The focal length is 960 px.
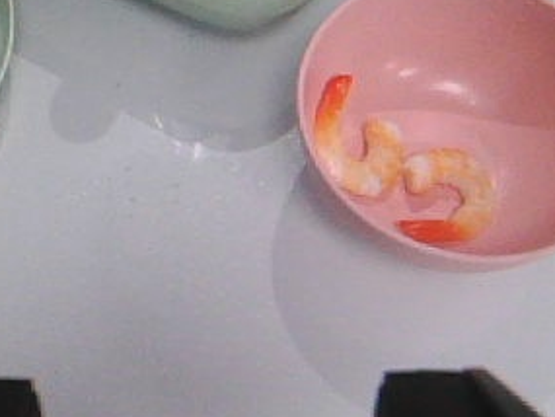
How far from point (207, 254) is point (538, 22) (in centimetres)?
17.1

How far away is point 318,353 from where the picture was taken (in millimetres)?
402

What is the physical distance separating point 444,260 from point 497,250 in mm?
50

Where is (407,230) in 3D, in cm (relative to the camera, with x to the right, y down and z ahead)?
(5.4, 0.9, 40.9)

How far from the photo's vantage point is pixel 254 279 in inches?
16.21

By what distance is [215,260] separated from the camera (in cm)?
41.3

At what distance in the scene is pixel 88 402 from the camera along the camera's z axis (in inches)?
15.03

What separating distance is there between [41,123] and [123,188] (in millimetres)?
50

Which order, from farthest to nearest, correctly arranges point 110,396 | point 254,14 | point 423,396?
point 254,14, point 110,396, point 423,396

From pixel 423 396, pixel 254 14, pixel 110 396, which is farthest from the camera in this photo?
pixel 254 14

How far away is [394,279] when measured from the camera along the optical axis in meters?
0.419

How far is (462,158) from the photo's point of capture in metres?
0.428

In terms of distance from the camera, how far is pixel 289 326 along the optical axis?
405mm

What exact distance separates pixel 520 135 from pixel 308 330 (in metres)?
0.129

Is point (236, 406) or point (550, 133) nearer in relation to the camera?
point (236, 406)

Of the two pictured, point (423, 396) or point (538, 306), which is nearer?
point (423, 396)

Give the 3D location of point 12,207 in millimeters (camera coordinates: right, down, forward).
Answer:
(-116, 0, 411)

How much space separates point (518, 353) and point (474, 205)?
64 mm

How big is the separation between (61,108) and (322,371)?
166mm

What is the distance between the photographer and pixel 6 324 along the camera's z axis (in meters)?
0.390

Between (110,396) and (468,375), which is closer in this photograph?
(468,375)

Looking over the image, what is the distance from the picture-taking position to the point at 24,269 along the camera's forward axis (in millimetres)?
400

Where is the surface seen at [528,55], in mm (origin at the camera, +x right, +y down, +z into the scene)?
(108, -66, 425)
